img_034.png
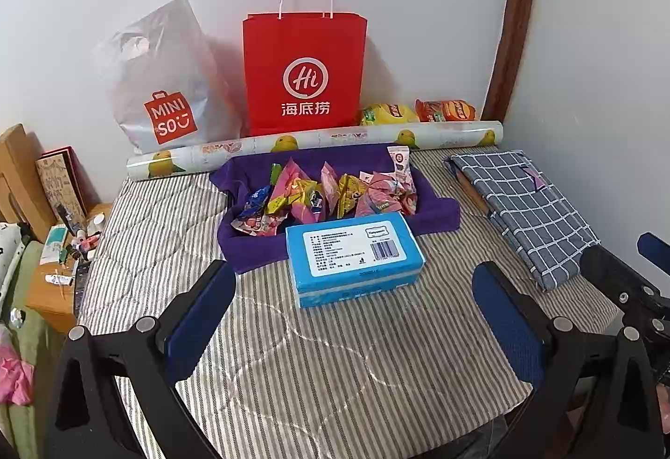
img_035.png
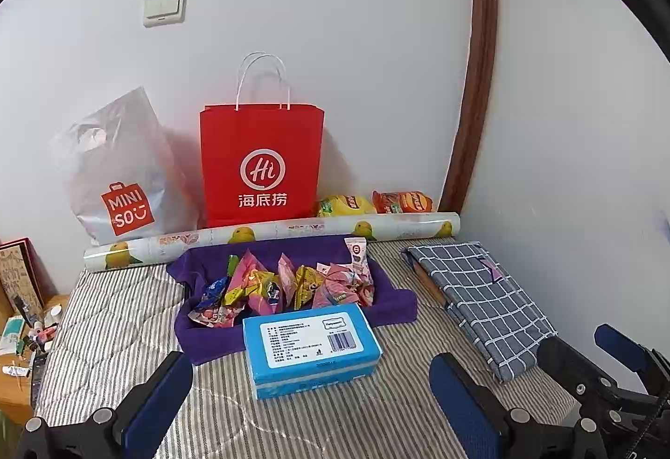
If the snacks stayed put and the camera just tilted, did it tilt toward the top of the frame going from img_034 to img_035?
yes
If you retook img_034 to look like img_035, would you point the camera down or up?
up
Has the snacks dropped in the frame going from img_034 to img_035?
yes
